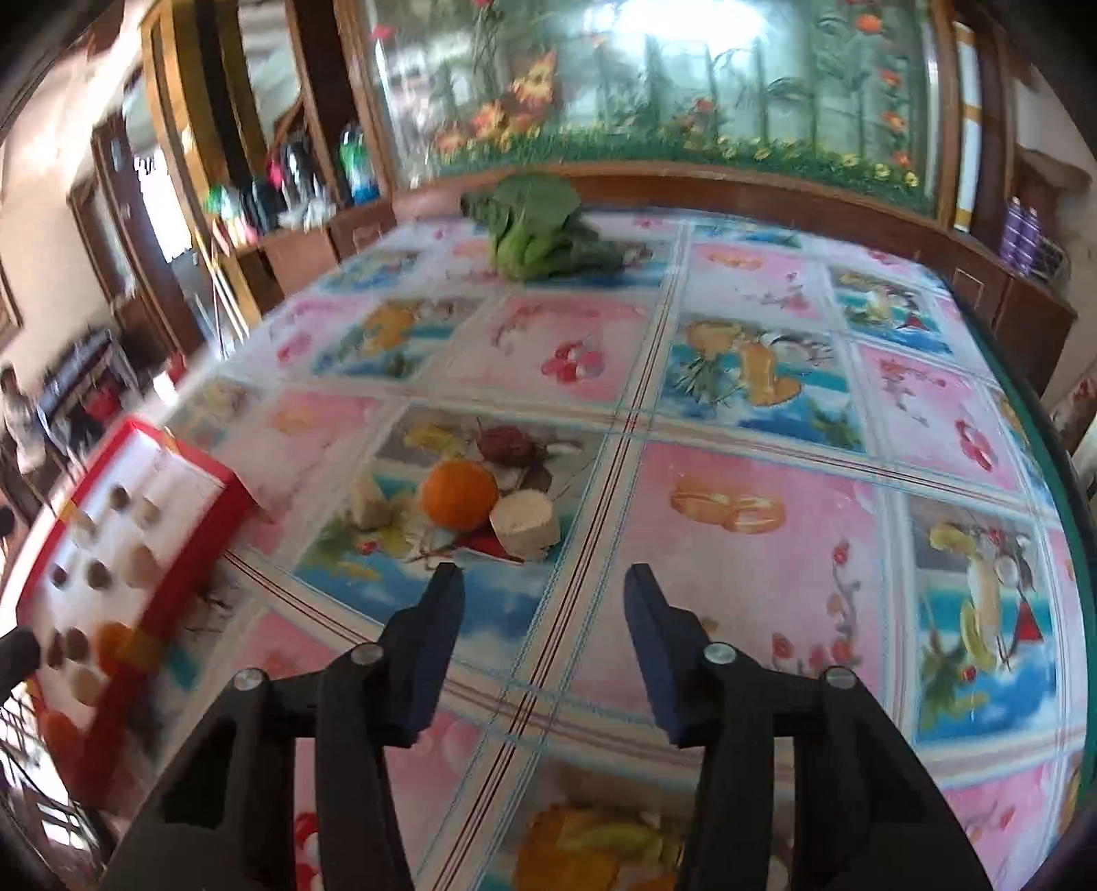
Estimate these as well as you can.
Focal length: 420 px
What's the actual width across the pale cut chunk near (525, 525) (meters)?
0.025
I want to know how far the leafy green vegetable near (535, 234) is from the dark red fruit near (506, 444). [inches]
8.9
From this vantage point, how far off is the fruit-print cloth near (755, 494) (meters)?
0.176
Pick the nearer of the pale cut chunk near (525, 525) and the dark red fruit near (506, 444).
pale cut chunk
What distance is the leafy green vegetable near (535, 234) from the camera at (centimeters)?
32.5
